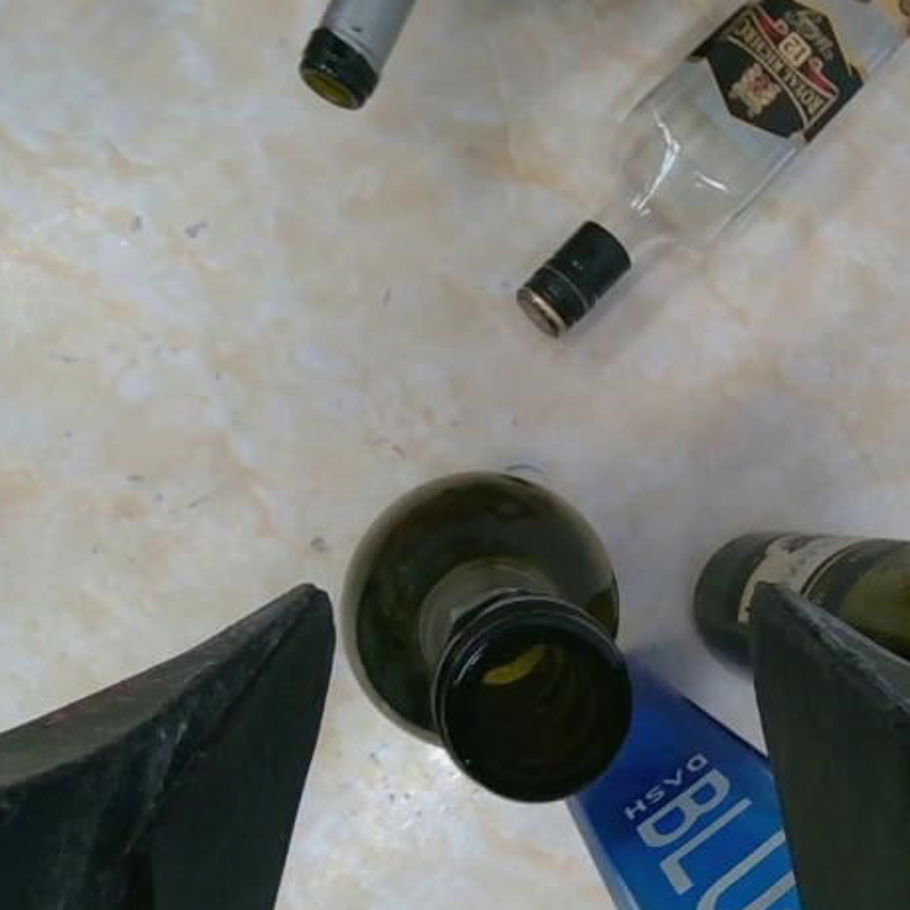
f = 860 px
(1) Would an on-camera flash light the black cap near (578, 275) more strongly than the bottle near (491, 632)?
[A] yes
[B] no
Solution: [B] no
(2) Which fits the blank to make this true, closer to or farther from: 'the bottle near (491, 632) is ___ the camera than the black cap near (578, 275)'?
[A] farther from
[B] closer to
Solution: [B] closer to
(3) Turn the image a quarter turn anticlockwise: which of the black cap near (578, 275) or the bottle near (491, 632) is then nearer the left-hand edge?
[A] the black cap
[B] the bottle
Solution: [A] the black cap
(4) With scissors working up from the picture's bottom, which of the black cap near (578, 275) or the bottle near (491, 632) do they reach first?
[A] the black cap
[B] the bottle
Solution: [B] the bottle
